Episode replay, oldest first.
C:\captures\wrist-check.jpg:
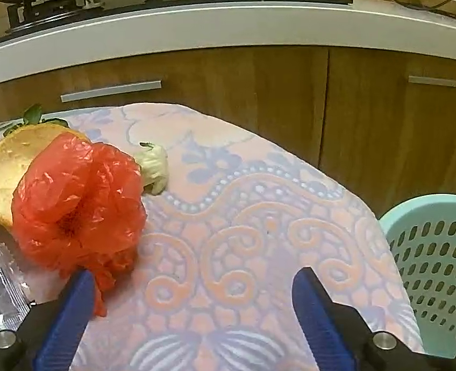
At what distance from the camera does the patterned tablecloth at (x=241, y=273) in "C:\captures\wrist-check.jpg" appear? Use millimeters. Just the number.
187
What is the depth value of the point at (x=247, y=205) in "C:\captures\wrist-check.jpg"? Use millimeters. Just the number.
232
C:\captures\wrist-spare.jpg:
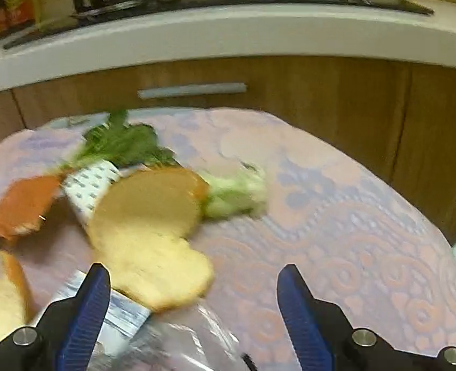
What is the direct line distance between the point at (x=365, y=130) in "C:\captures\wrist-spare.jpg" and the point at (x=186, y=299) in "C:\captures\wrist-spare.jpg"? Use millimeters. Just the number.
370
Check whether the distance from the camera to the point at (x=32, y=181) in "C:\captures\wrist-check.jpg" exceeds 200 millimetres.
No.
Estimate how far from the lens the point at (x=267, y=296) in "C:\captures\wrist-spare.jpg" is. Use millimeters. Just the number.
198
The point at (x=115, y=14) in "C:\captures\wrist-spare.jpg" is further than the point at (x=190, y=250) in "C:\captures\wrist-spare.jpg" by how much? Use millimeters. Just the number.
267
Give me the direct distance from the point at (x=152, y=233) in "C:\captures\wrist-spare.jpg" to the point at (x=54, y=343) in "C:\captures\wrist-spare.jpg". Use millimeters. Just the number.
139
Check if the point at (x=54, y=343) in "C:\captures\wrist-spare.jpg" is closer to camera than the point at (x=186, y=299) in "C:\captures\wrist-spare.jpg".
Yes.
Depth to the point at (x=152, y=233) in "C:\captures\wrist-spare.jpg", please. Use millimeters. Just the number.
209
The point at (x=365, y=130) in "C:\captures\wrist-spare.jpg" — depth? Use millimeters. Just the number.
446
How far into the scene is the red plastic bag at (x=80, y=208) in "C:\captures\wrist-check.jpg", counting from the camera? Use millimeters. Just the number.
135
